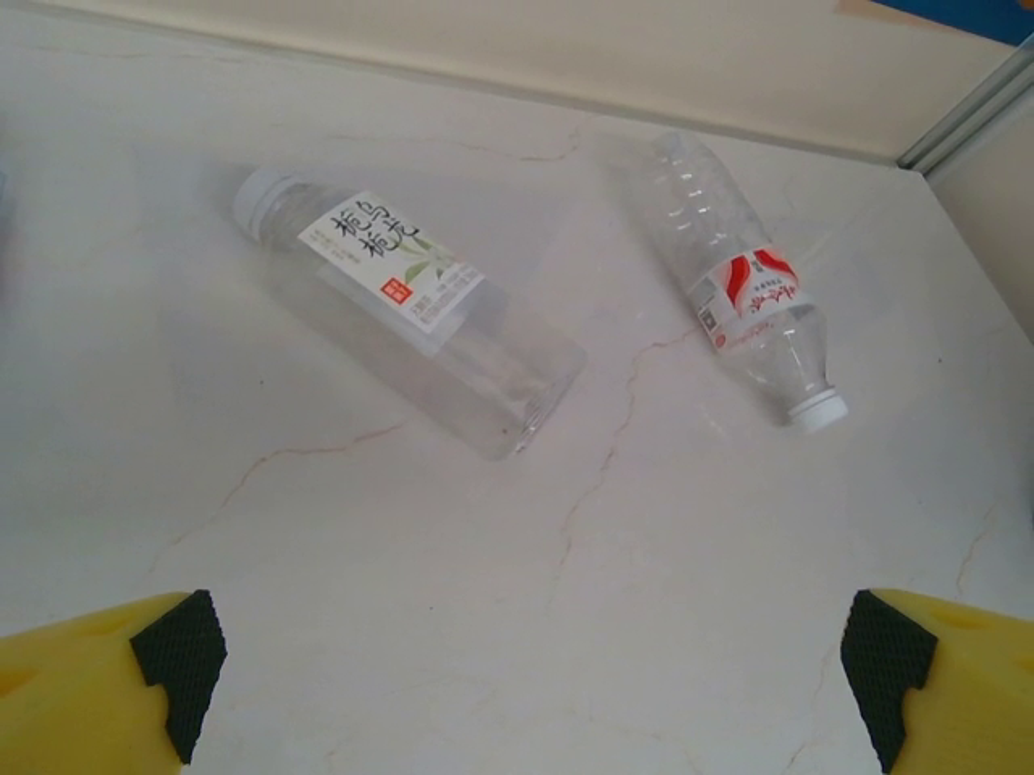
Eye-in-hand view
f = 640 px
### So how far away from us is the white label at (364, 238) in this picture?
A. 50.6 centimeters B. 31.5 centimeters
B

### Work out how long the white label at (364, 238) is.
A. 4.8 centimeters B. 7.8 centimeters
B

